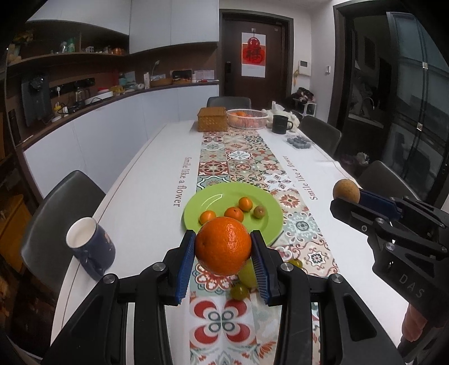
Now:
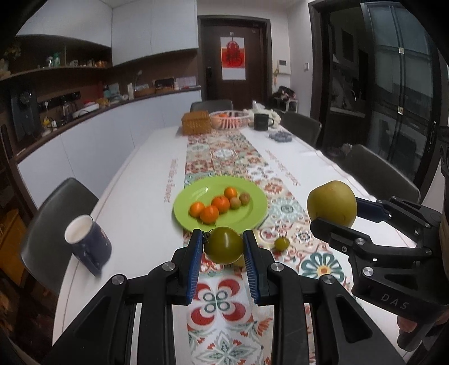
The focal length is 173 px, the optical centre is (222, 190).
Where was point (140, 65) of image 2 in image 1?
[158, 55]
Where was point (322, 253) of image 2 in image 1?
hidden
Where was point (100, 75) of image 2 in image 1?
[116, 63]
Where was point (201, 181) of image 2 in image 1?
[215, 185]
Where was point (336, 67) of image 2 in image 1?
[356, 73]
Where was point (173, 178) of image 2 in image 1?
[185, 179]
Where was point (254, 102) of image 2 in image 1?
[274, 102]
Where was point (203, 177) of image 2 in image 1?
[217, 181]
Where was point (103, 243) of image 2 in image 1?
[106, 248]
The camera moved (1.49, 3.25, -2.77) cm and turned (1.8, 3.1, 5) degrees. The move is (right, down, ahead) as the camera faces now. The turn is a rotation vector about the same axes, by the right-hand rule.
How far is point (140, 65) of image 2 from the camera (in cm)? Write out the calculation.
Match in image 1: (158, 55)
Lens distortion: too large to triangulate
Depth by eye: about 155.7 cm
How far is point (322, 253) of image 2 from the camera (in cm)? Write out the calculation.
Match in image 1: hidden, so can't triangulate
Depth by eye: about 28.5 cm
